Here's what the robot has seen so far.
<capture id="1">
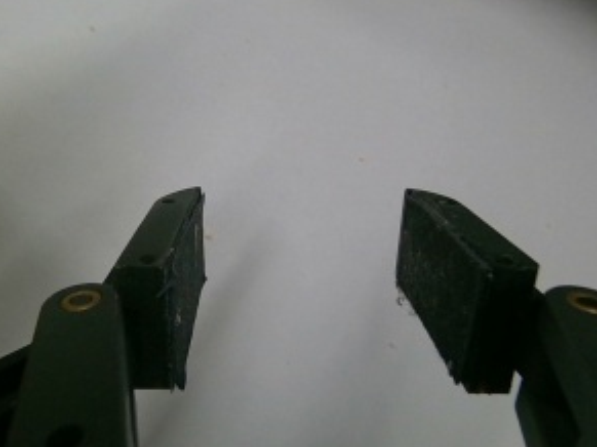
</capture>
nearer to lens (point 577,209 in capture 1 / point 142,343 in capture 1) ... Point 142,343 in capture 1.
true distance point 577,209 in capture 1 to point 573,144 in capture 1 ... 4 cm.
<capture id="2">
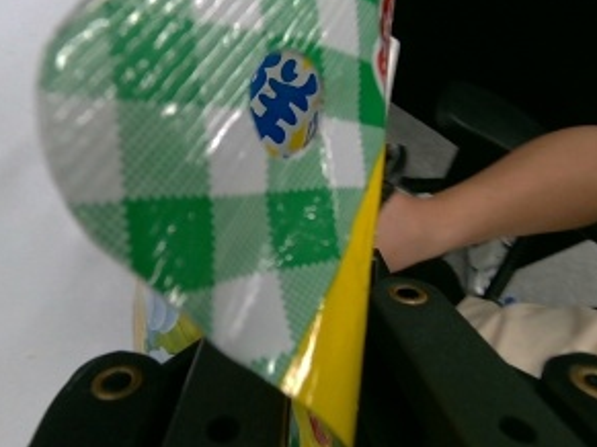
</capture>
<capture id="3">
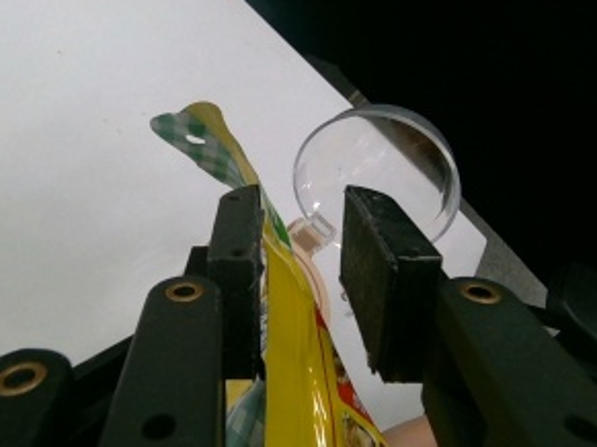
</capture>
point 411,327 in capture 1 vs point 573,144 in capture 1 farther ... Point 573,144 in capture 1.
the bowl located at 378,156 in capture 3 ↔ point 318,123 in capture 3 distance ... 24 cm.
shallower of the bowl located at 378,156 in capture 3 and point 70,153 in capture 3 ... The bowl located at 378,156 in capture 3.
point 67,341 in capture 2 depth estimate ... 25 cm.
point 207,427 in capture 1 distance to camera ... 13 cm.
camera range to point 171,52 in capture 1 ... 18 cm.
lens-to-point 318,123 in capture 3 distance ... 44 cm.
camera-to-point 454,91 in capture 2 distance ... 47 cm.
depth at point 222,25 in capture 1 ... 20 cm.
